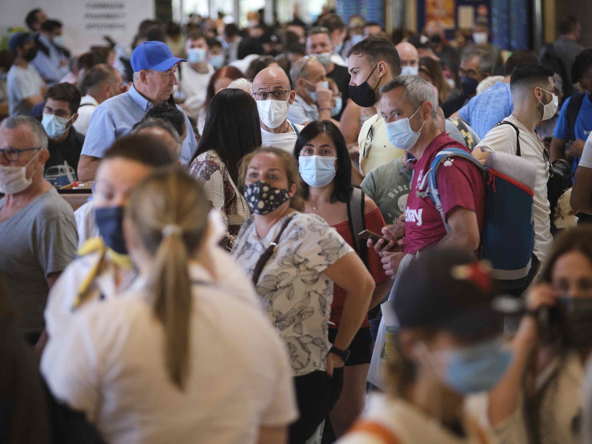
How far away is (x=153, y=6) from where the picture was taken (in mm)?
19833

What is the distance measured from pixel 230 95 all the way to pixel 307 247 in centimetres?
189

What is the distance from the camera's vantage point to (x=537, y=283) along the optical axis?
401 centimetres

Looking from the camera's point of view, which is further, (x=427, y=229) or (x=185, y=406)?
(x=427, y=229)

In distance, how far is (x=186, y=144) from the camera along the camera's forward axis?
8941mm

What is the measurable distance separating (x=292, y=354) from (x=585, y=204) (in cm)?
359

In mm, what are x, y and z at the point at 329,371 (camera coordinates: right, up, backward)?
(137, -609, -5966)

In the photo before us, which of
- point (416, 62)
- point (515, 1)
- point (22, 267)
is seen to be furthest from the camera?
point (515, 1)

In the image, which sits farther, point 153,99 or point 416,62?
point 416,62

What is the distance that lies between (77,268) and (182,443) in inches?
31.3

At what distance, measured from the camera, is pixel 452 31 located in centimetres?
2841

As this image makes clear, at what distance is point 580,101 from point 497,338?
8421mm

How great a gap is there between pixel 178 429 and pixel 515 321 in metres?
3.73

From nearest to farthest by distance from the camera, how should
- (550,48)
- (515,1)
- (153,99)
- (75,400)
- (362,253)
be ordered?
(75,400)
(362,253)
(153,99)
(550,48)
(515,1)

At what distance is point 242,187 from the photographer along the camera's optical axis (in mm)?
6276

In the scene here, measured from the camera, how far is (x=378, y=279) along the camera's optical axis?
23.9 ft

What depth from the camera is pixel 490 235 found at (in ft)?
21.3

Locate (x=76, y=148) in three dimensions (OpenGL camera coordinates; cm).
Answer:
(-164, 55, -1089)

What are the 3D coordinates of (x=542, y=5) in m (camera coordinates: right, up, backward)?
(4.45, 3.90, -26.45)

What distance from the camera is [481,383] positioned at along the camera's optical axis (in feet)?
9.87

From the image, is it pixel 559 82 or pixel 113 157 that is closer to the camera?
pixel 113 157

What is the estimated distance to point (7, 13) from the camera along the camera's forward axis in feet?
63.1

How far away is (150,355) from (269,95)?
5.86 metres
